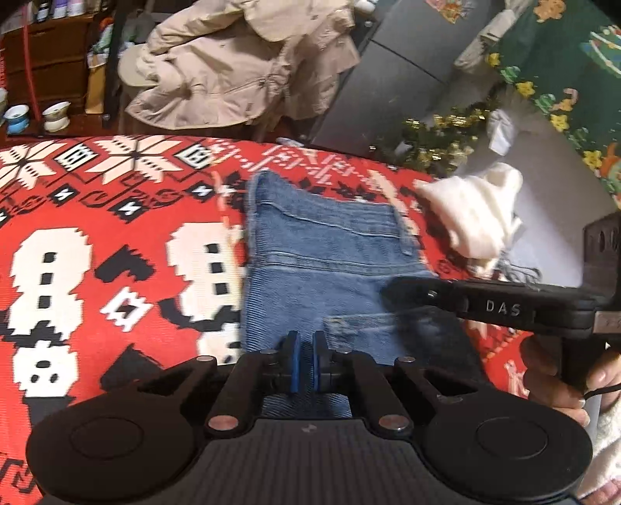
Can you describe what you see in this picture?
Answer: A black gripper is held over folded blue denim on a red cloth with white snowman designs, with a beige coat, some tinsel and a white cloth behind it.
Estimate depth: the beige coat at pixel (241, 62). (Unit: centimetres)
Answer: About 48.0 centimeters.
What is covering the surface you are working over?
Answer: A red patterned cloth
What is the direct line distance between the white garment at pixel (477, 214) and the beige coat at pixel (241, 62) (centimetres)?
Answer: About 53.7 centimeters.
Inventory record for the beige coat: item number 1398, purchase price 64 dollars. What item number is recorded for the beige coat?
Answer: 1398
